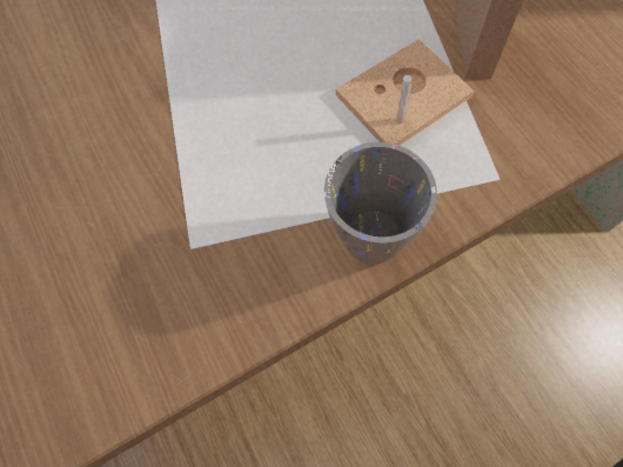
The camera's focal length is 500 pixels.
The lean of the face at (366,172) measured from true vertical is 9 deg.
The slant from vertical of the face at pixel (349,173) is 8 deg.
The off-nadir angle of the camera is 23 deg.
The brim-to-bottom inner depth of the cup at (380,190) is 78 mm.
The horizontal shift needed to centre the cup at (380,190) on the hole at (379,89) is 145 mm.
